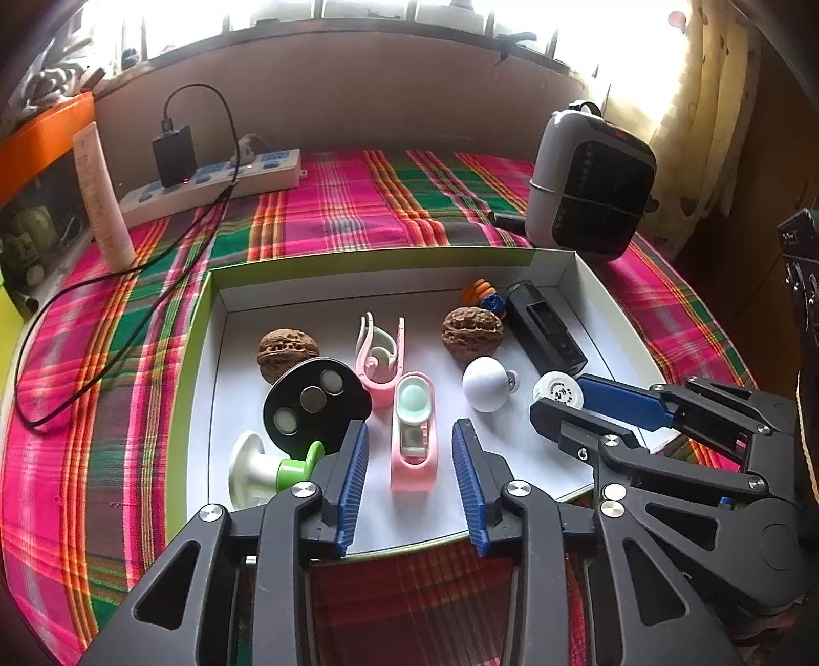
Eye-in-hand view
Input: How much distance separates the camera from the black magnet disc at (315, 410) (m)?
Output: 0.119 m
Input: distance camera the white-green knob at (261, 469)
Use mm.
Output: 97 mm
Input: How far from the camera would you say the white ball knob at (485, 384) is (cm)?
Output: 13.9 cm
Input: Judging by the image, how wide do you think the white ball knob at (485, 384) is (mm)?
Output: 24 mm
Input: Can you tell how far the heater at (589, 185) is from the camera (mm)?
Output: 194 mm
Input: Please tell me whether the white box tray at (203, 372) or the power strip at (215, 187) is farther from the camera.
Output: the power strip
